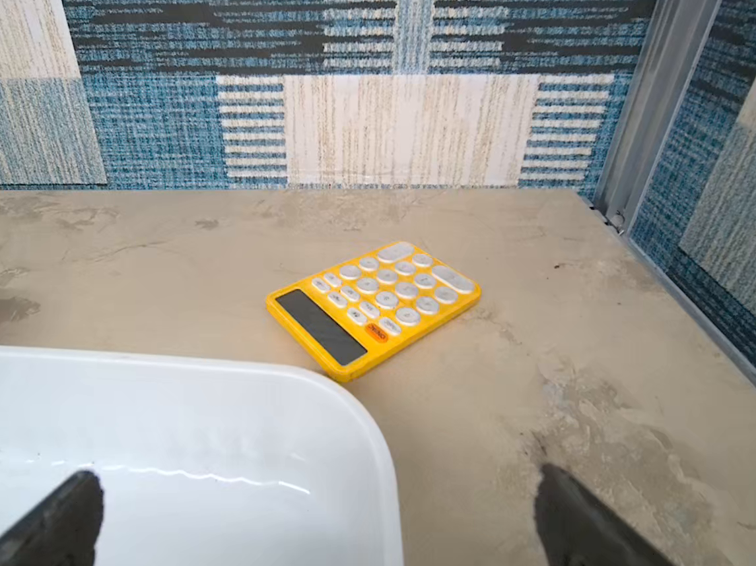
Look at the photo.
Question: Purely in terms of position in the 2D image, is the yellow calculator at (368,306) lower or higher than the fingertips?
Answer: higher

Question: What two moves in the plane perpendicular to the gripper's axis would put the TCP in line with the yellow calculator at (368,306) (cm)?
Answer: 3.6 cm right and 8.3 cm down

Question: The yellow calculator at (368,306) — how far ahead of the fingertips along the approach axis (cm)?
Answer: 19.1 cm

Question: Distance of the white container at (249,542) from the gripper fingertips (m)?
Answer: 0.128 m

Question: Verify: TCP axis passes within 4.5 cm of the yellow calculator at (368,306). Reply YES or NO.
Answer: NO

